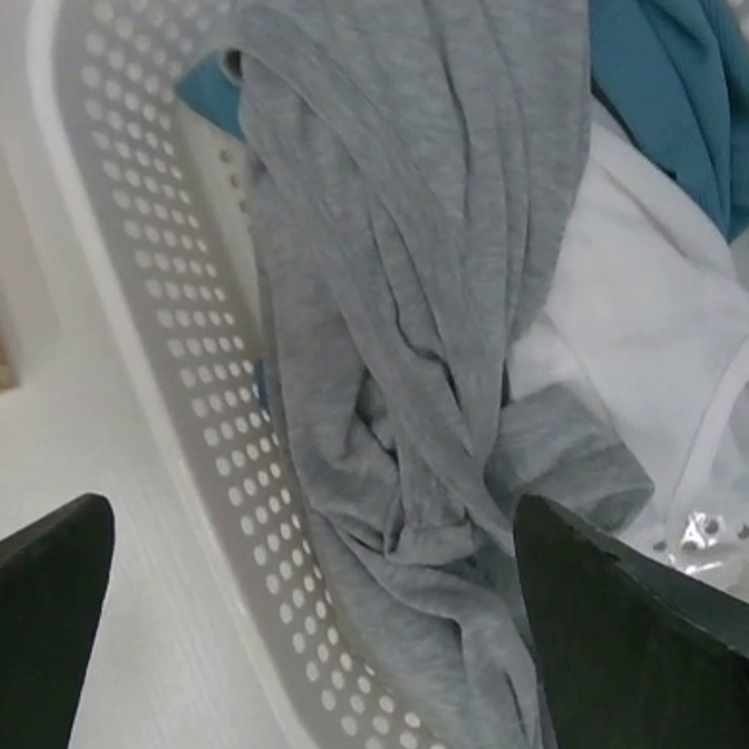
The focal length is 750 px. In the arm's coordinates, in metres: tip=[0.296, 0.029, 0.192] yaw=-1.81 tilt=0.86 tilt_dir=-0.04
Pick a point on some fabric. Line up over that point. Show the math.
Fabric: at (673, 71)
Where the gripper would land: (390, 444)
Gap right in the picture: about 0.092 m
Gap up in the picture: about 0.124 m
Picture right, in the arm's axes = (cos(yaw), sin(yaw)) = (cos(-1.81), sin(-1.81)) = (-0.237, -0.972)
Picture up, in the arm's axes = (-sin(yaw), cos(yaw)) = (0.972, -0.237)
Move = gap right * picture right + gap up * picture up = 0.092 * (-0.237, -0.972) + 0.124 * (0.972, -0.237) = (0.099, -0.119) m
Goal = tip + move = (0.296, 0.029) + (0.099, -0.119) = (0.395, -0.090) m
Distance to move = sqrt(0.099^2 + (-0.119)^2) = 0.155 m
Lined up before the move (within 0.02 m)? 0.155 >= 0.02, so no
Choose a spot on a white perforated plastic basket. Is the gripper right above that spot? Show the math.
White perforated plastic basket: at (129, 10)
Where the gripper would land: (390, 444)
Gap right in the picture: about -0.097 m
Gap up in the picture: about 0.158 m
Picture right, in the arm's axes = (cos(yaw), sin(yaw)) = (cos(-1.81), sin(-1.81)) = (-0.237, -0.972)
Picture up, in the arm's axes = (-sin(yaw), cos(yaw)) = (0.972, -0.237)
Move = gap right * picture right + gap up * picture up = -0.097 * (-0.237, -0.972) + 0.158 * (0.972, -0.237) = (0.177, 0.057) m
Goal = tip + move = (0.296, 0.029) + (0.177, 0.057) = (0.473, 0.086) m
Distance to move = sqrt(0.177^2 + 0.057^2) = 0.186 m
Lined up (within 0.02 m)? 0.186 >= 0.02, so no
